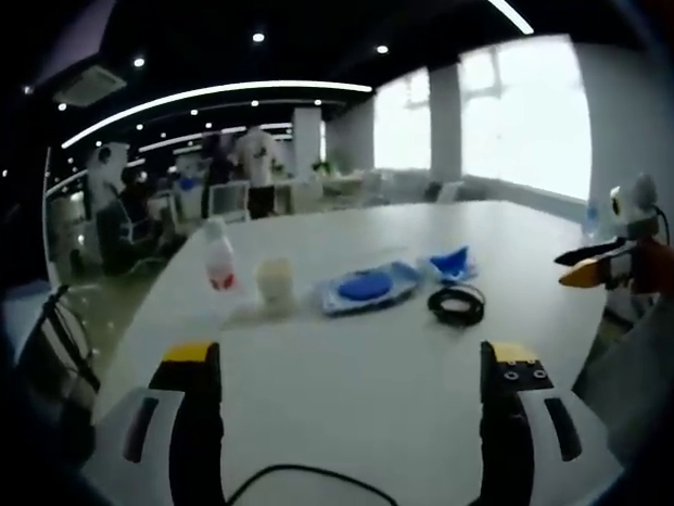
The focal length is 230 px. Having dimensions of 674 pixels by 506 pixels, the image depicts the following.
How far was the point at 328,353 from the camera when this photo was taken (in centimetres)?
30.2

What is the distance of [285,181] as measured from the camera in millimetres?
3153

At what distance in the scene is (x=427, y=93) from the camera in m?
2.705

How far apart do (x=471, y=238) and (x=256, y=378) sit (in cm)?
79.1

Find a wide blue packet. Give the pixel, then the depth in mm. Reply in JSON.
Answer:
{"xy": [367, 289], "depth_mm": 432}

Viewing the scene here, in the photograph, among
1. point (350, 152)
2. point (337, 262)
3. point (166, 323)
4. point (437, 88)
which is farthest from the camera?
point (350, 152)

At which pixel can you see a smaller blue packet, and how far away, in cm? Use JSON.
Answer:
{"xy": [450, 263], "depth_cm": 49.0}

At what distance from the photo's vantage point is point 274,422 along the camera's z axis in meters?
0.195

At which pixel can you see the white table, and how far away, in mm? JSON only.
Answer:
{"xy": [360, 394], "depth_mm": 233}

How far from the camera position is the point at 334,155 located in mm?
5955

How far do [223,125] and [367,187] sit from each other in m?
4.699

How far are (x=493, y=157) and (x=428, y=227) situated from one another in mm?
2093

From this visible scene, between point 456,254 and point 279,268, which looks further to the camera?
point 456,254

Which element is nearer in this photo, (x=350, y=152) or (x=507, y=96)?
(x=507, y=96)

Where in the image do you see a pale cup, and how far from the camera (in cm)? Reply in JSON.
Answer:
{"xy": [277, 282], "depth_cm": 36.0}

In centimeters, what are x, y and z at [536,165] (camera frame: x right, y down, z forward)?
(199.8, -87.0, 153.3)

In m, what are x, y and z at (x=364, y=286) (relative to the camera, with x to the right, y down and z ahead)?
(0.053, 0.065, 0.445)

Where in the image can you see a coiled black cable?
(457, 304)

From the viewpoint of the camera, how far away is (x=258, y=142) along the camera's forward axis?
230.2cm

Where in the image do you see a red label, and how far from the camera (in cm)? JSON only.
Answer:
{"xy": [218, 269], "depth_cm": 33.1}

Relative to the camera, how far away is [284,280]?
36.5 centimetres

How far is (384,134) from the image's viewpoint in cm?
395.5

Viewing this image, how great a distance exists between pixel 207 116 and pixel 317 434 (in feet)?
20.628
